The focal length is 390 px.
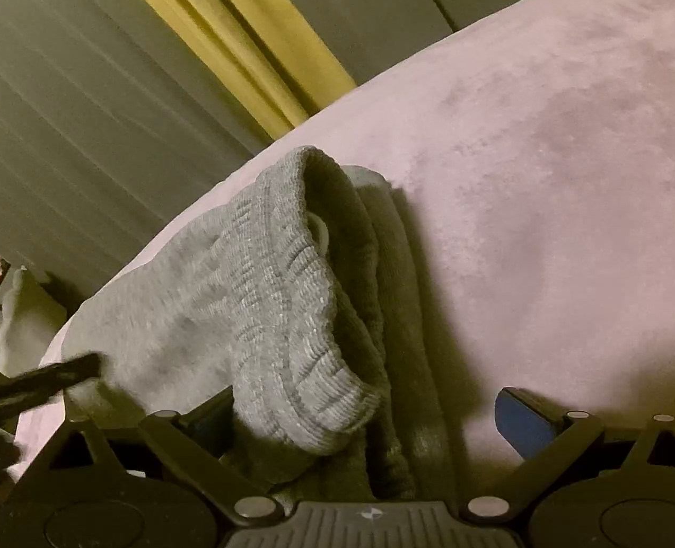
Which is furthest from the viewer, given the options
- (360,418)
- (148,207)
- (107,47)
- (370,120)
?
(148,207)

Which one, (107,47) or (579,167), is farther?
(107,47)

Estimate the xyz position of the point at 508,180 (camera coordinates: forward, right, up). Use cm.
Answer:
(19.3, 8.9, 5.1)

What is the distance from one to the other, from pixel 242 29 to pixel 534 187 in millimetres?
1088

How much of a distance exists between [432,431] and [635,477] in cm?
8.6

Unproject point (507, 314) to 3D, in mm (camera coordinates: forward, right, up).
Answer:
(155, 70, -16)

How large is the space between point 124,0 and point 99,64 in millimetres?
216

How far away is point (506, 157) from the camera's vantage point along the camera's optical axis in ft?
0.666

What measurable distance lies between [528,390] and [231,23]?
3.786ft

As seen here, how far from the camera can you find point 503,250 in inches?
6.80

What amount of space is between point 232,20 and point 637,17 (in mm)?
1039

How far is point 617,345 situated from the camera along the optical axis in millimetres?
117

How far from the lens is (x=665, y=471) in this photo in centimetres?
4.8

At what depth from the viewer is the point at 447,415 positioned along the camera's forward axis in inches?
5.76

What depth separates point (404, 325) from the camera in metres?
0.162

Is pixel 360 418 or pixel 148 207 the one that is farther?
pixel 148 207

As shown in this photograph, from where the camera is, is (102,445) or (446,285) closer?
(102,445)

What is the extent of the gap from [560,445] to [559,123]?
19.1cm

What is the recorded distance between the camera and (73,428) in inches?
2.87

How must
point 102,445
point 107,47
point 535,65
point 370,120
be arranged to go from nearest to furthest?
point 102,445
point 535,65
point 370,120
point 107,47

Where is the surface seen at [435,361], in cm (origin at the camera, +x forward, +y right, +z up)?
(16.4, 4.2, -3.7)

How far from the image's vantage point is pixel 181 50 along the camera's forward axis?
0.955 meters

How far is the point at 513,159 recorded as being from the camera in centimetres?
19.9
